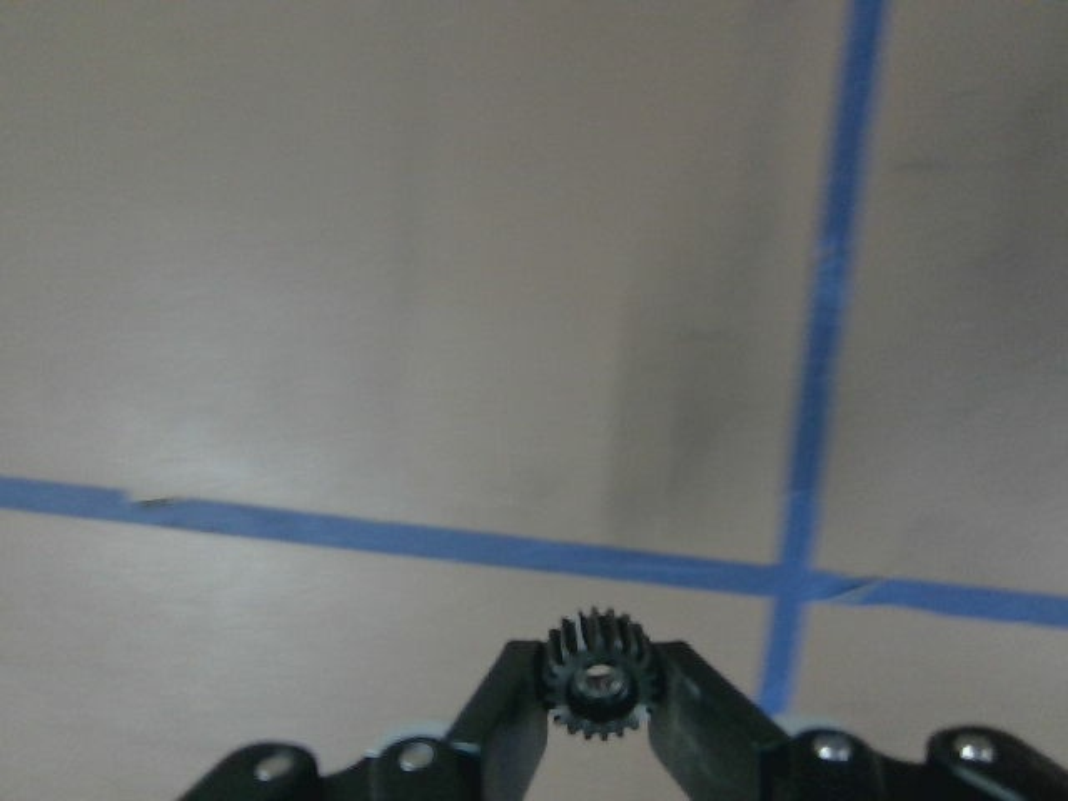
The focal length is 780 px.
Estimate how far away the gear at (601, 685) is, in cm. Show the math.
Physical span ≈ 2.2 cm
Edge pixels: (601, 614), (601, 738)
Span in the image = 738 - 614 = 124 px
Depth = focal length · physical span / span in the image = 780 · 2.2 / 124 = 13.8 cm
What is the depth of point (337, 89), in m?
0.202
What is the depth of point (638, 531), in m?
0.222
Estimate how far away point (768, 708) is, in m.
0.232
